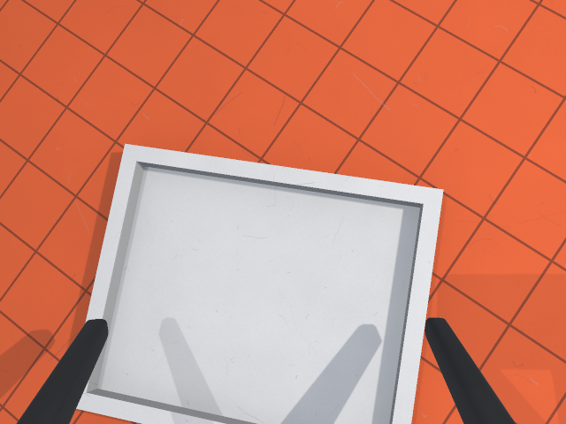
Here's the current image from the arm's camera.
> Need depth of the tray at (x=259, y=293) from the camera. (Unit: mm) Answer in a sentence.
In this image, the depth of the tray at (x=259, y=293) is roughly 204 millimeters.
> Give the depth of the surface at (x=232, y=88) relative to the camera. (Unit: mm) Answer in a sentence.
From where the picture was taken, the surface at (x=232, y=88) is about 222 millimeters away.
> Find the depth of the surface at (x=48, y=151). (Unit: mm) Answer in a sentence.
The surface at (x=48, y=151) lies at roughly 228 millimeters from the camera.
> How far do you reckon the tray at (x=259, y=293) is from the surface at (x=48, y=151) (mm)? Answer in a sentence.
In the real scene, the tray at (x=259, y=293) and the surface at (x=48, y=151) are separated by 112 millimeters, point to point.
